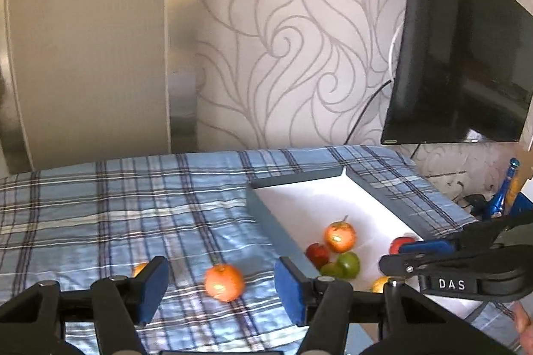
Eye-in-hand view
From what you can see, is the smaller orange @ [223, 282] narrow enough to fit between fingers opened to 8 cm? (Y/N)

Y

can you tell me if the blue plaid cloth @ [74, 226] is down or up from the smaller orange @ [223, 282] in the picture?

up

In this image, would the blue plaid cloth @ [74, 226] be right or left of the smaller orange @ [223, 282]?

left

